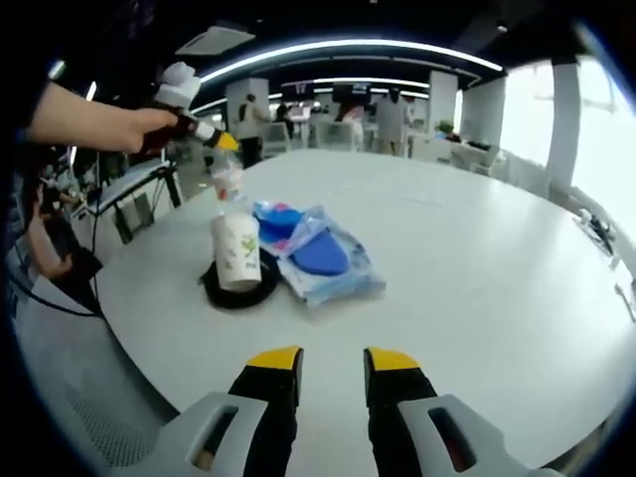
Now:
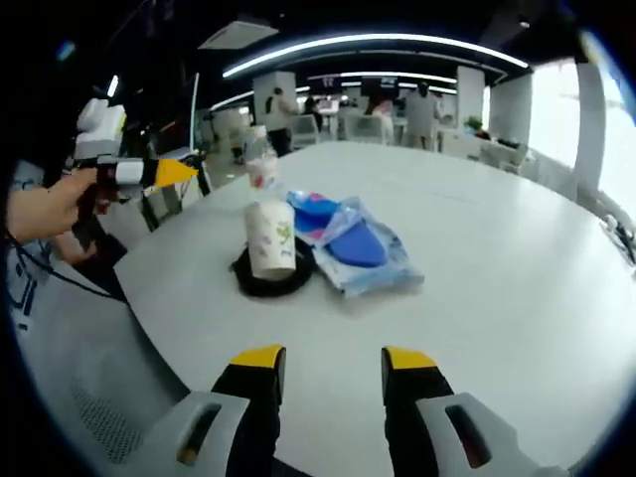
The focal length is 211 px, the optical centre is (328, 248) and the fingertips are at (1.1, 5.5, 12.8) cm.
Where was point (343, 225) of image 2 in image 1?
[306, 235]
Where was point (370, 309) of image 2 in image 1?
[332, 316]
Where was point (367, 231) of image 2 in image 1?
[330, 239]
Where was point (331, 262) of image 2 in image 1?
[295, 272]
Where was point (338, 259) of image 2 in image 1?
[302, 269]
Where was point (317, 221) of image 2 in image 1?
[281, 232]
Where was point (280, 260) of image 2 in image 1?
[245, 273]
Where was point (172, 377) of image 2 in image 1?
[152, 391]
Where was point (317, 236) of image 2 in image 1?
[281, 246]
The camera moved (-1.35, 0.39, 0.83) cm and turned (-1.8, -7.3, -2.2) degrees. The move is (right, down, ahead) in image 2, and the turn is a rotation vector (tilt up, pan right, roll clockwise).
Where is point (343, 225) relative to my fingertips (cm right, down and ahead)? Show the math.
Same point in image 1: (306, 235)
Lens distortion: small
Without the rotation = (306, 235) rotated by (1.8, 7.3, 2.2) degrees = (334, 228)
Disparity in x = 334 - 343 = -9 px, too small to triangulate
Depth ~ 29.9 cm
Right of the camera = (x - centre x) * depth / focal length = (343 - 328) * 29.9 / 211 = 2.1 cm
Down from the camera = (y - centre y) * depth / focal length = (225 - 248) * 29.9 / 211 = -3.3 cm
From the fingertips = (right, down, depth) - fingertips = (2.1, -3.3, 29.9) - (1.1, 5.5, 12.8) = (1.0, -8.8, 17.1) cm
Would the fingertips close on that exact spot? no
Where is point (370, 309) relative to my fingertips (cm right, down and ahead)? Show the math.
Same point in image 1: (332, 316)
Lens distortion: small
Without the rotation = (332, 316) rotated by (1.8, 7.3, 2.2) degrees = (356, 310)
Disparity in x = 356 - 370 = -14 px
Pixels from centre = 356 - 328 = 28 px
Depth = (focal length * move right - pixels from centre * move ahead) / disparity = (211 * (-1.35) - 28 * 0.83) / (-14) = (-284.85 - 23.24) / (-14) = -308.09 / (-14) = 22.0 cm
Right of the camera ~ 4.5 cm
Down from the camera ~ 6.7 cm
From the fingertips = (right, down, depth) - fingertips = (4.5, 6.7, 22.0) - (1.1, 5.5, 12.8) = (3.4, 1.2, 9.2) cm
Would the fingertips close on that exact spot? no
